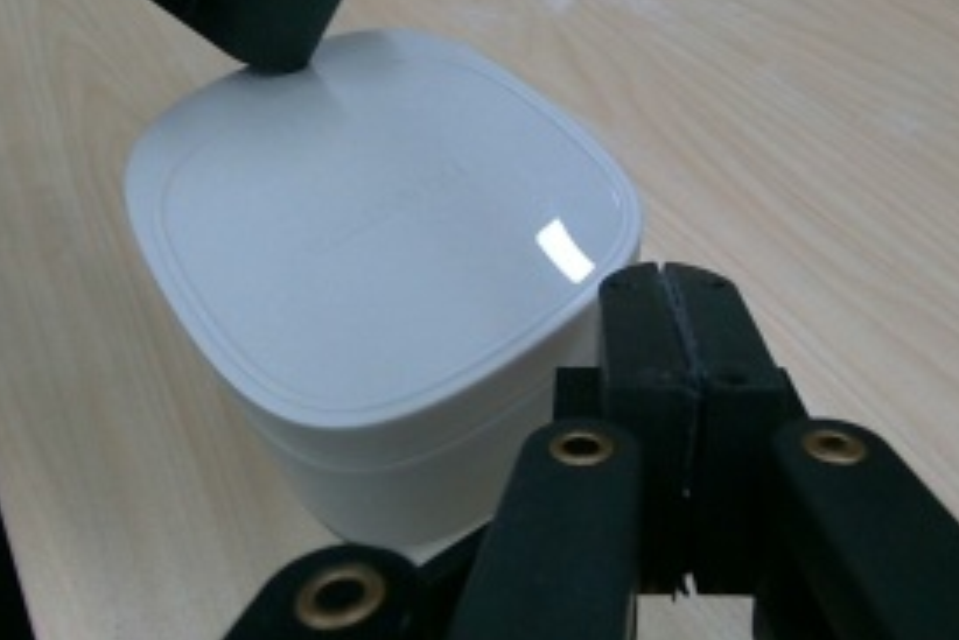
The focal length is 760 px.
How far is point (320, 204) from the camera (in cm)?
12.4
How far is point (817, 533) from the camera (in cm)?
6.2
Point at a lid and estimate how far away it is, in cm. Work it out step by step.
Pixel: (386, 218)
Edges: (186, 324), (555, 109)
Size in pixels = √((555 - 186)² + (324 - 109)²) = 427 px
Physical size ≈ 7.1 cm
Distance from the camera = focal length × physical size / size in pixels = 760 × 7.1 / 427 = 12.6 cm
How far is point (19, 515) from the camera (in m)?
0.207
